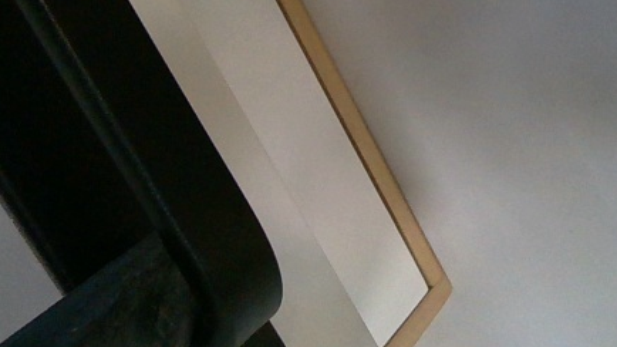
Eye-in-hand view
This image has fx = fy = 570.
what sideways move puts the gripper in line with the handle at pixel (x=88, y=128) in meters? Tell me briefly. Just about 0.056 m to the left.
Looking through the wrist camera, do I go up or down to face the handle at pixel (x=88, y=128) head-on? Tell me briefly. Up in the wrist-cam view.
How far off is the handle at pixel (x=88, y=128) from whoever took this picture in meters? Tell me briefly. 0.089 m, roughly.
